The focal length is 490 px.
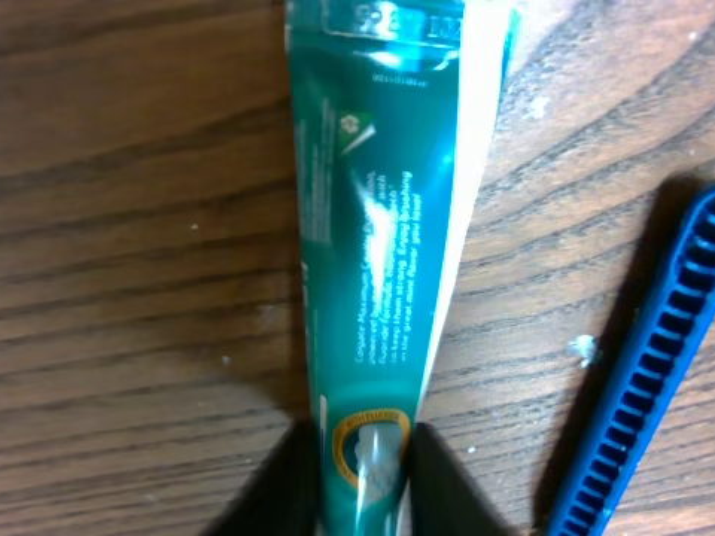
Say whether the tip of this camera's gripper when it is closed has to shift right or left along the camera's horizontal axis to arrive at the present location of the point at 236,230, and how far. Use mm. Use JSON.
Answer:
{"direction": "left", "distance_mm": 22}

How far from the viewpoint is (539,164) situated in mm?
83

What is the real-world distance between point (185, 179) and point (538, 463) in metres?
0.097

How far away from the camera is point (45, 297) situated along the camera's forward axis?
0.089 metres

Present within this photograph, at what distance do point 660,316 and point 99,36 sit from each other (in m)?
0.106

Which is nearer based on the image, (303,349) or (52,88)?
(52,88)

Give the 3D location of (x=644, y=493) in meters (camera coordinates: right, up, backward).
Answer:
(0.071, -0.056, -0.116)

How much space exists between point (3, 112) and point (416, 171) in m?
0.065

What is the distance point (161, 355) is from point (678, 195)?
10.1cm

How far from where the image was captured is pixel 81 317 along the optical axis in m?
0.091

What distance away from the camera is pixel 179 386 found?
0.321ft

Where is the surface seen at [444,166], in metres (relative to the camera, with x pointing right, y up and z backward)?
(0.013, 0.015, -0.069)

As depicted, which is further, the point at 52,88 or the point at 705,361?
the point at 705,361

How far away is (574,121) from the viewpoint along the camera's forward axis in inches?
3.16

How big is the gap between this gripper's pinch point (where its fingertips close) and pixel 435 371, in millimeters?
20

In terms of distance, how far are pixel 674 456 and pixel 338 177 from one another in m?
0.106

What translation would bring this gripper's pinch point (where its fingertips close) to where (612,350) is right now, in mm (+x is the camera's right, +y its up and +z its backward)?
(52, 17, -4)

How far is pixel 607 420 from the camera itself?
9.7 cm

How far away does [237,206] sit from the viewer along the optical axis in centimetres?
8.4

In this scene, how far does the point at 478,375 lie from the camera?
0.100 meters

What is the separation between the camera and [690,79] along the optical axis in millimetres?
78

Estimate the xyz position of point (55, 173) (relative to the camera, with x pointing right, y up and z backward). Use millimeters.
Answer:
(-50, 16, -80)

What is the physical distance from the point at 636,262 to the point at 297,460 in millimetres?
72

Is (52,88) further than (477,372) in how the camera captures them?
No

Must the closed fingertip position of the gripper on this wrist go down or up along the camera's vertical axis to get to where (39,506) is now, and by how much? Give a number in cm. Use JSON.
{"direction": "down", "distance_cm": 2.0}
